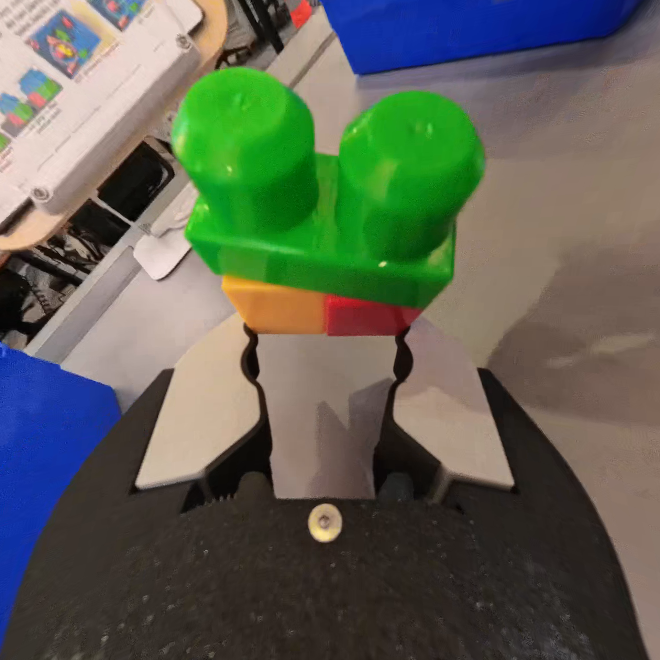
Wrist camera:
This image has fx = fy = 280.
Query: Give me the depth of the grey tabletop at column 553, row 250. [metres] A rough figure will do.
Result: 0.15 metres or so.
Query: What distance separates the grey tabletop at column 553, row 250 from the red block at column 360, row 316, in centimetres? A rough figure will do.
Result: Roughly 14 centimetres in a straight line.
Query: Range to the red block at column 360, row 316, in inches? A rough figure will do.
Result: I'd estimate 4 inches.
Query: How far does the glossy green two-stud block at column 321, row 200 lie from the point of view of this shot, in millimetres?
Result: The camera is 66 millimetres from the glossy green two-stud block at column 321, row 200.
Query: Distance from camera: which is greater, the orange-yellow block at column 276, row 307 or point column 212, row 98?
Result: I think the orange-yellow block at column 276, row 307.
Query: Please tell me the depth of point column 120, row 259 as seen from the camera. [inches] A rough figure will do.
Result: I'd say 19 inches.
